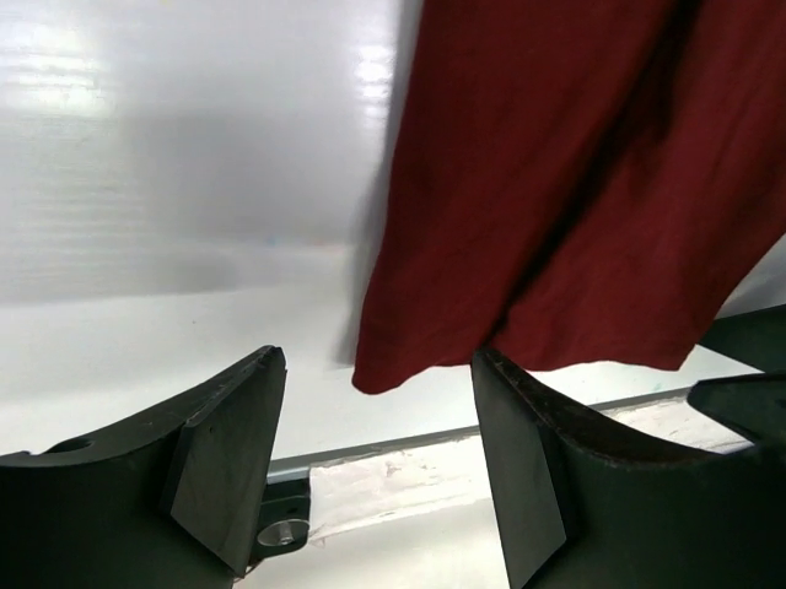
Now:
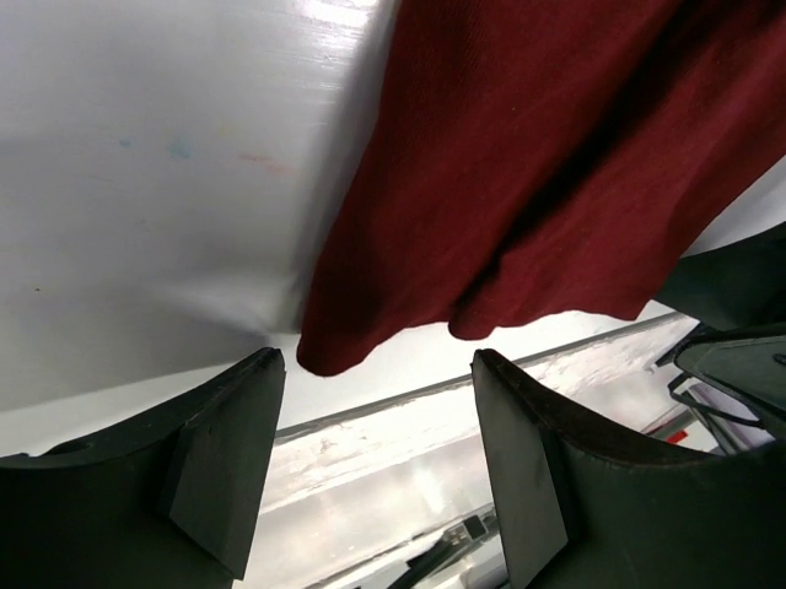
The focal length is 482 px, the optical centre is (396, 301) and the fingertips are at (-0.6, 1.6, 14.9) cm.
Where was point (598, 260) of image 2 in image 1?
[612, 317]
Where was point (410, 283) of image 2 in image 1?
[432, 331]
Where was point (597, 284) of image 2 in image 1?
[618, 336]
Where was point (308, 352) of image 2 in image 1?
[360, 379]
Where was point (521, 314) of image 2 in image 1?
[545, 360]
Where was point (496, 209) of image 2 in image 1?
[493, 276]
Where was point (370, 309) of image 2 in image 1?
[397, 344]
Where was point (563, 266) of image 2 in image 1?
[570, 319]
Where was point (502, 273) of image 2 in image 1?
[511, 322]
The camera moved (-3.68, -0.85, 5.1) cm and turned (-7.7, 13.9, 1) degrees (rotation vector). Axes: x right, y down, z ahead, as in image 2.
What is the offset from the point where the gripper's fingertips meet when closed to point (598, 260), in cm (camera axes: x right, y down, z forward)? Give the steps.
Same point in image 1: (612, 317)
Lens distortion: small
Corrected for the turn = (612, 317) rotated by (7.7, -13.9, -1) degrees = (483, 250)
Parallax in x = 483 - 598 = -115 px
Pixels from centre = 483 - 396 = 87 px
Depth = (focal length * move right - pixels from centre * move ahead) / parallax = (482 * (-3.68) - 87 * 5.1) / (-115) = (-1773.76 - 443.7) / (-115) = -2217.46 / (-115) = 19.3 cm
Right of the camera = (x - centre x) * depth / focal length = (598 - 396) * 19.3 / 482 = 8.1 cm
Down from the camera = (y - centre y) * depth / focal length = (260 - 301) * 19.3 / 482 = -1.6 cm
Offset = (right, down, depth) - fingertips = (8.1, -1.6, 19.3) - (-0.6, 1.6, 14.9) = (8.7, -3.2, 4.4) cm
Would closing now pinch that exact spot? no
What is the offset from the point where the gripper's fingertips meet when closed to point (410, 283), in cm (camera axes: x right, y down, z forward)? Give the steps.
Same point in image 1: (432, 331)
Lens distortion: small
Corrected for the turn = (432, 331) rotated by (7.7, -13.9, -1) degrees = (314, 266)
Parallax in x = 314 - 410 = -96 px
Pixels from centre = 314 - 396 = -82 px
Depth = (focal length * move right - pixels from centre * move ahead) / parallax = (482 * (-3.68) - (-82) * 5.1) / (-96) = (-1773.76 - (-418.2)) / (-96) = -1355.56 / (-96) = 14.1 cm
Right of the camera = (x - centre x) * depth / focal length = (410 - 396) * 14.1 / 482 = 0.4 cm
Down from the camera = (y - centre y) * depth / focal length = (283 - 301) * 14.1 / 482 = -0.5 cm
Offset = (right, down, depth) - fingertips = (0.4, -0.5, 14.1) - (-0.6, 1.6, 14.9) = (1.0, -2.1, -0.8) cm
Would closing now pinch that exact spot? no
